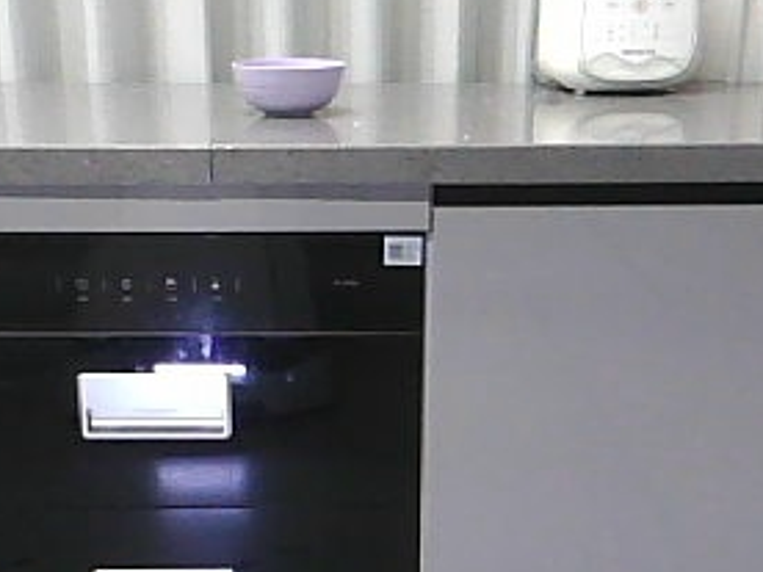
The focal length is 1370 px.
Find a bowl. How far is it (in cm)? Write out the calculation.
Position in the image: (288, 87)
Opposite edges: (239, 87), (338, 87)
Size in pixels = 338 − 239 = 99 px
True size ≈ 11.3 cm
Depth = focal length × true size ÷ size in pixels = 1370 × 11.3 ÷ 99 = 156.4 cm
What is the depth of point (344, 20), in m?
1.959
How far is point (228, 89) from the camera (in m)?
1.864
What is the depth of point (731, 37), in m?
1.931
